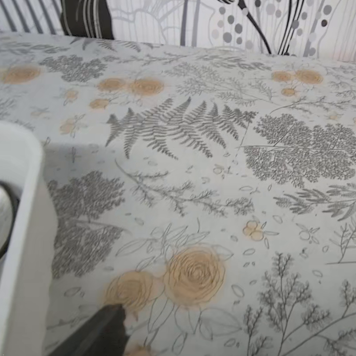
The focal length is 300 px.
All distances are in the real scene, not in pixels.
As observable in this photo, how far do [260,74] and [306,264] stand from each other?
0.865 feet

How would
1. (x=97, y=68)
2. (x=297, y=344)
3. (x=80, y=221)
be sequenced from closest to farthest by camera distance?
(x=297, y=344)
(x=80, y=221)
(x=97, y=68)

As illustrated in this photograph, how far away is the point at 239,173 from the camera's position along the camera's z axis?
0.868ft

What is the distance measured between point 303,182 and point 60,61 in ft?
1.11

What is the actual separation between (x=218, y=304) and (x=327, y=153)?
173 mm

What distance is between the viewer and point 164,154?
0.952 feet

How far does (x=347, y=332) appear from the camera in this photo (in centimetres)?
16.8

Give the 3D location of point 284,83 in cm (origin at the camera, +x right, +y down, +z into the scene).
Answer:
(13.8, -11.5, 36.3)

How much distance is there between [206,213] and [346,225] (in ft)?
0.37

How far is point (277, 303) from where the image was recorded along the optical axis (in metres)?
0.19

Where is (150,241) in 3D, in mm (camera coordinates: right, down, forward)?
(-17, 41, 230)

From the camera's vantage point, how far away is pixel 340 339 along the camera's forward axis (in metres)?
0.17

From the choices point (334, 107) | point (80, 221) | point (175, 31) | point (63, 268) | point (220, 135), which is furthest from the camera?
point (175, 31)

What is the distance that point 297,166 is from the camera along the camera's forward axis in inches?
10.35

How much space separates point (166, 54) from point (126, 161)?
20.6cm

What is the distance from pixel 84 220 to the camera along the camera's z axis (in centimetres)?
24.9

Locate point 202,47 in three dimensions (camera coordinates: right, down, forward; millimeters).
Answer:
(37, -188, 455)

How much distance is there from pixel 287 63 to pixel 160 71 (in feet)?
0.59

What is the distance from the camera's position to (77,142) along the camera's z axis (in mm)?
312

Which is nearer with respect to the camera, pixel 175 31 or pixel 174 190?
pixel 174 190

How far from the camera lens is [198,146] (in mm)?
294

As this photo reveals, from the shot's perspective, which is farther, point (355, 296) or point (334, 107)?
point (334, 107)
